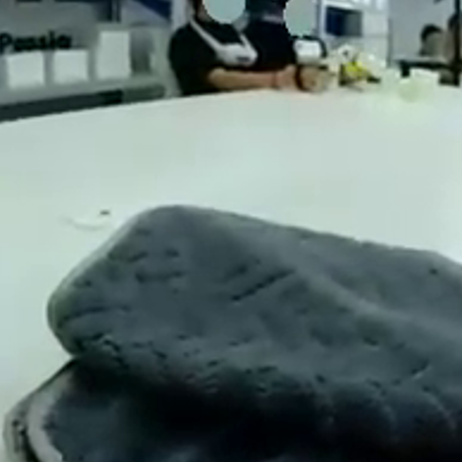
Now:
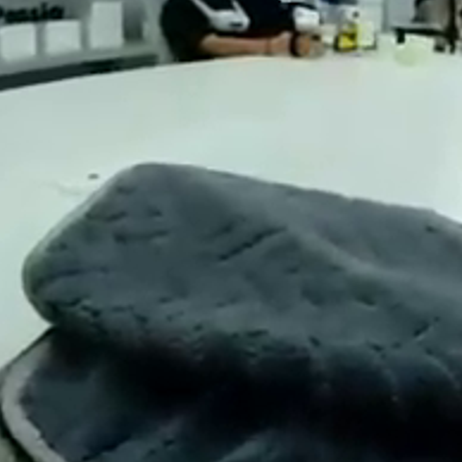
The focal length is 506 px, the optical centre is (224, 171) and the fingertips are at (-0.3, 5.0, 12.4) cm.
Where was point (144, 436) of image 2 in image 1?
out of view
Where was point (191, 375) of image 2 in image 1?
[205, 407]
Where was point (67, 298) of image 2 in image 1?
[91, 333]
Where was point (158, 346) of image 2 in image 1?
[176, 381]
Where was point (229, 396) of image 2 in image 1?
[244, 427]
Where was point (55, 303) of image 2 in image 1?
[80, 338]
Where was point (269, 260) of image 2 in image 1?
[281, 301]
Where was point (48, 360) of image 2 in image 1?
[71, 390]
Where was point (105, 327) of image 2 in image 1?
[127, 361]
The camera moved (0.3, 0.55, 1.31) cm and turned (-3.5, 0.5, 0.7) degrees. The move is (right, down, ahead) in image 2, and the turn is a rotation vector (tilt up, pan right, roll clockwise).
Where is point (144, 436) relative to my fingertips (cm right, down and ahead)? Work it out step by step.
Same point in image 1: out of view, so can't triangulate
Depth by eye ≈ 13.8 cm
Right of the camera ≈ -2.5 cm
Down from the camera ≈ 8.1 cm
From the fingertips = (right, down, depth) − fingertips = (-2.5, 8.1, 13.8) − (-0.3, 5.0, 12.4) = (-2.2, 3.1, 1.4) cm
Between the fingers? no
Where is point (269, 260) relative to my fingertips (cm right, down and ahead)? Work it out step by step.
Same point in image 1: (281, 301)
Lens distortion: small
With the camera's turn undone = (281, 301) rotated by (3.5, -0.5, -0.7) degrees = (277, 268)
Shift in x = 277 − 269 = 8 px, too small to triangulate
Depth by eye ≈ 17.7 cm
Right of the camera = (x − centre x) × depth ÷ focal length = (269 − 224) × 17.7 ÷ 506 = 1.6 cm
Down from the camera = (y − centre y) × depth ÷ focal length = (260 − 171) × 17.7 ÷ 506 = 3.1 cm
From the fingertips = (right, down, depth) − fingertips = (1.6, 3.1, 17.7) − (-0.3, 5.0, 12.4) = (1.9, -1.9, 5.3) cm
Between the fingers? no
